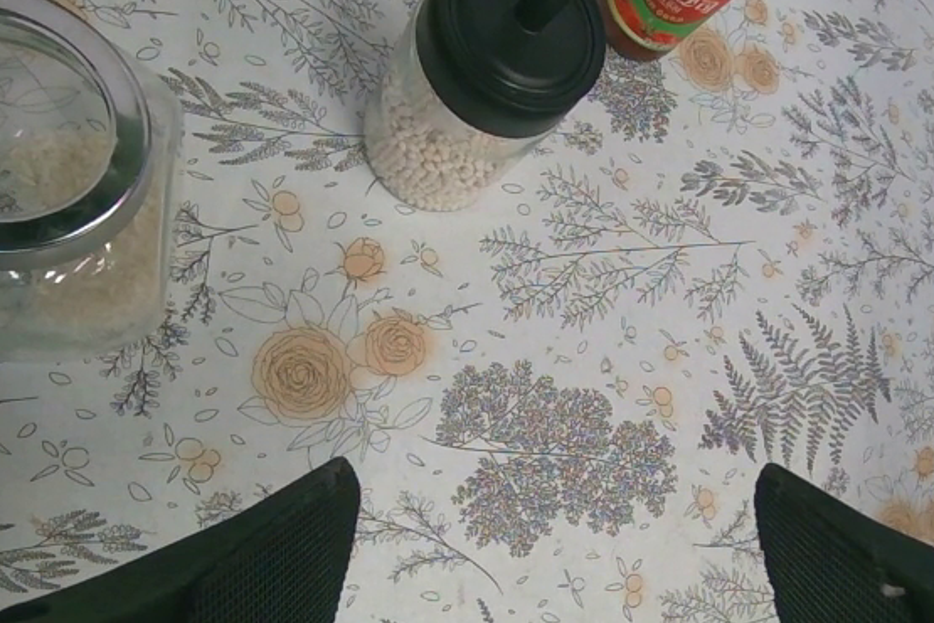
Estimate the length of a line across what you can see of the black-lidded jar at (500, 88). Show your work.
Physical size: about 5.9 cm
Opposite edges: (406, 30), (556, 123)
Apparent size = sqrt((556 - 406)^2 + (123 - 30)^2) = 176 px
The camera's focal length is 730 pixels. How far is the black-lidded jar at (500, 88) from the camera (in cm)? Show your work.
Distance from the camera = focal length * physical size / apparent size = 730 * 5.9 / 176 = 24.5 cm
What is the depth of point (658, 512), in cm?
37.2
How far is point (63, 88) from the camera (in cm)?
26.0
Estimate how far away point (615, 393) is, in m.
0.366
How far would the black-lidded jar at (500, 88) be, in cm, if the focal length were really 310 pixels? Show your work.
Distance from the camera = focal length * physical size / apparent size = 310 * 5.9 / 176 = 10.4 cm
